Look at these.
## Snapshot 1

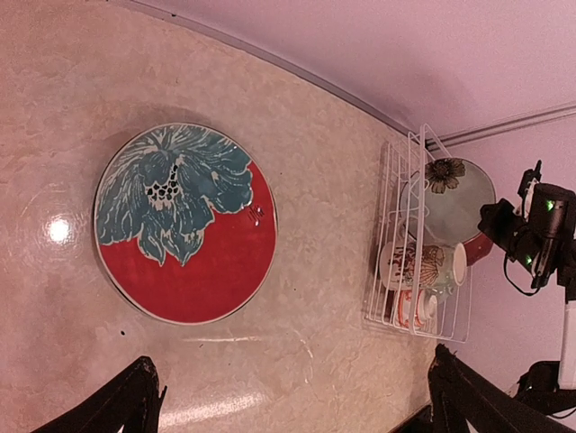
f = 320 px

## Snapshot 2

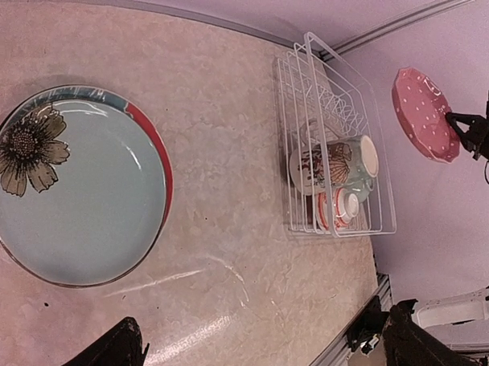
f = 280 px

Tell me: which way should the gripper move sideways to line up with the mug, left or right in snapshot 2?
right
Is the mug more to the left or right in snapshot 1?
right
